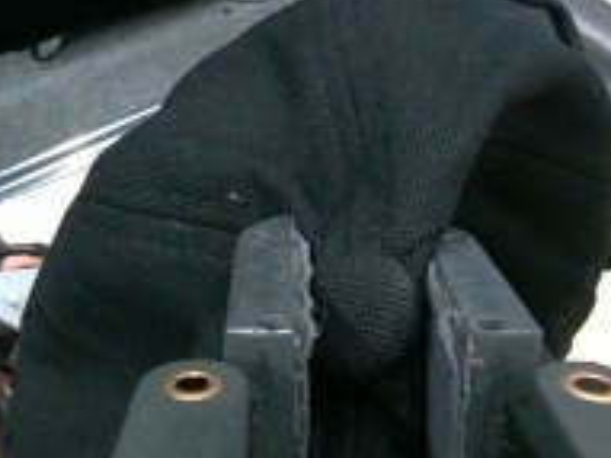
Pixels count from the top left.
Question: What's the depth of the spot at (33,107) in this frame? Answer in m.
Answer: 1.568 meters, roughly.

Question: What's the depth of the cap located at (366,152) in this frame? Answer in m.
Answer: 0.120 meters, roughly.

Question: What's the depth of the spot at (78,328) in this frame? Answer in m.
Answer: 0.134 meters, roughly.

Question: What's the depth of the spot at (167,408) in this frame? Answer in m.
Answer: 0.068 meters, roughly.

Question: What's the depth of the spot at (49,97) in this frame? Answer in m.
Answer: 1.589 meters, roughly.

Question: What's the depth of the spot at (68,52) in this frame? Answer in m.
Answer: 1.692 meters, roughly.

